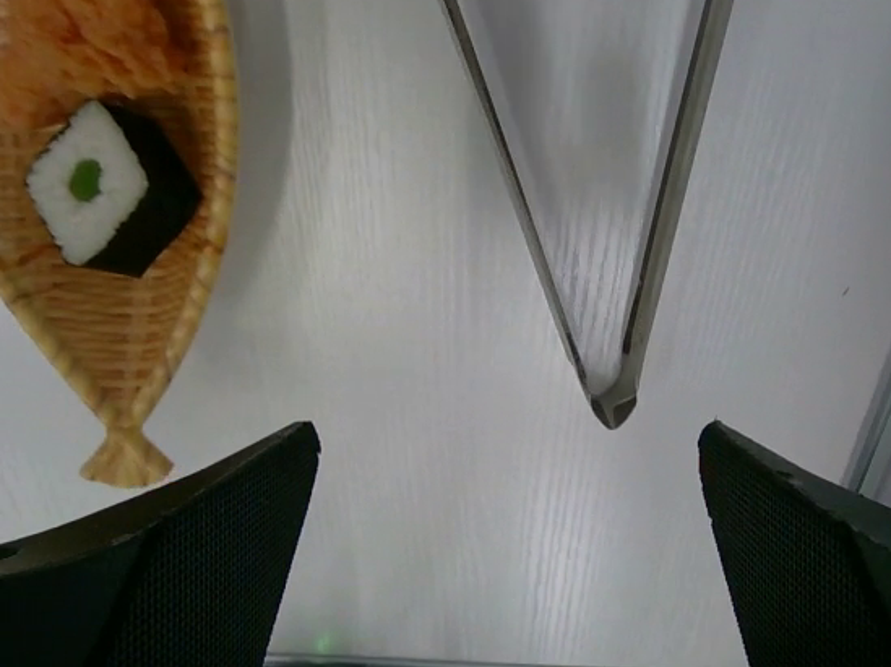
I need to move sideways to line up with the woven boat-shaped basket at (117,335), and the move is 13.7 centimetres left.
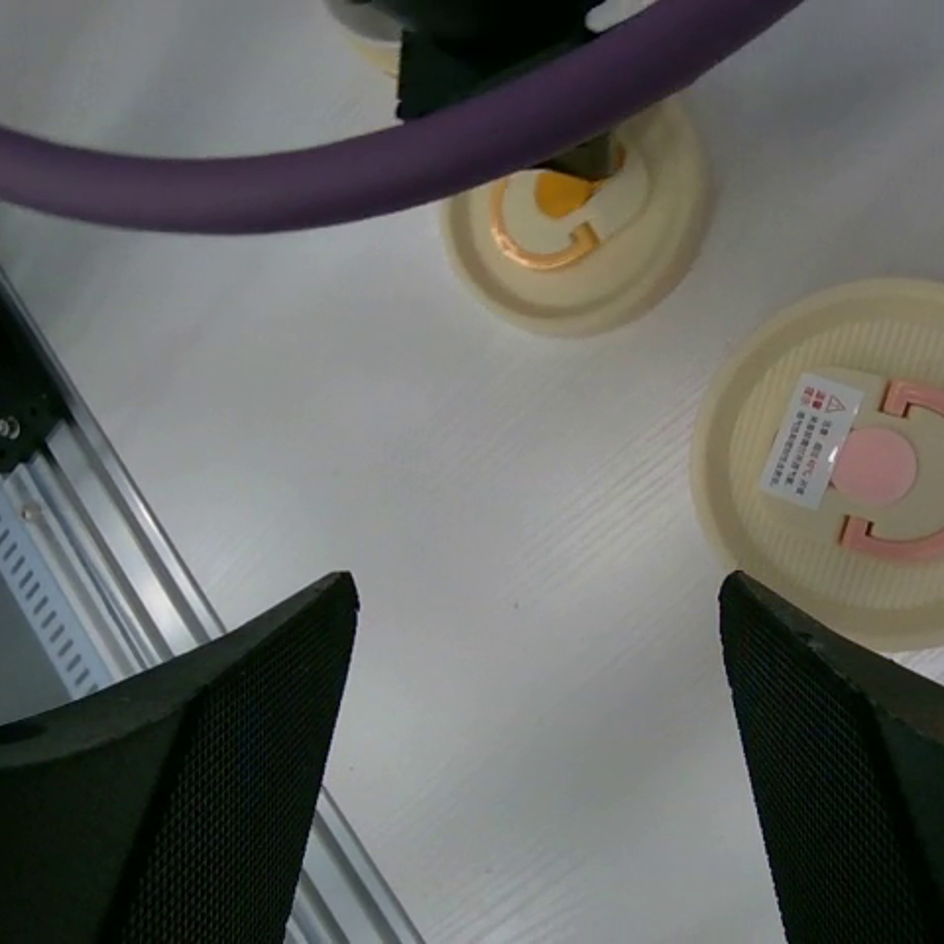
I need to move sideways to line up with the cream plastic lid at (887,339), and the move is 10.7 centimetres right.
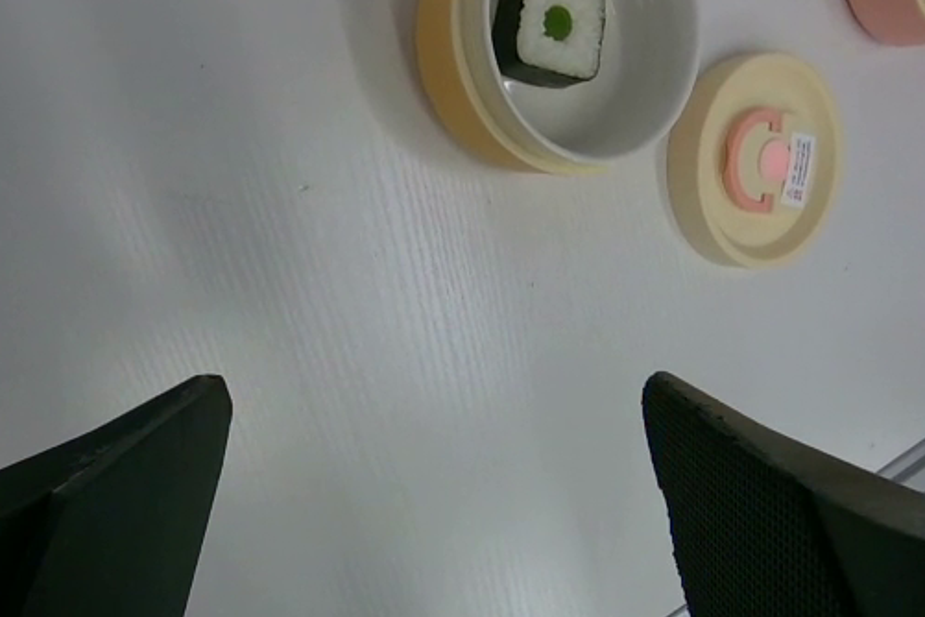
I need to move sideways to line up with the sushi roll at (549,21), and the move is 4.7 centimetres right.
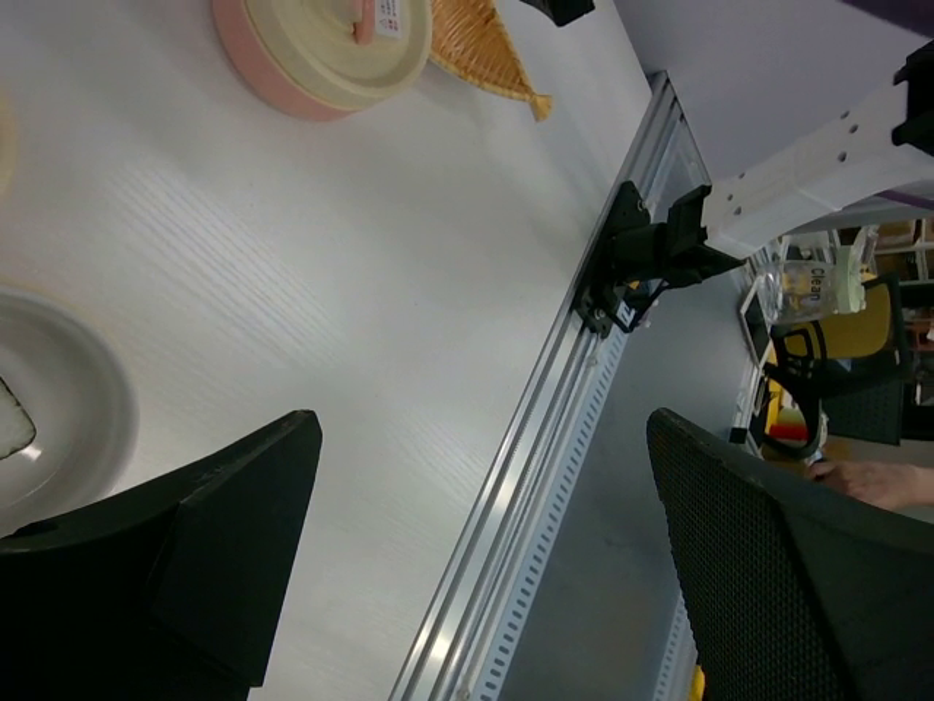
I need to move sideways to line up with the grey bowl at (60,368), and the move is 19.4 centimetres left.
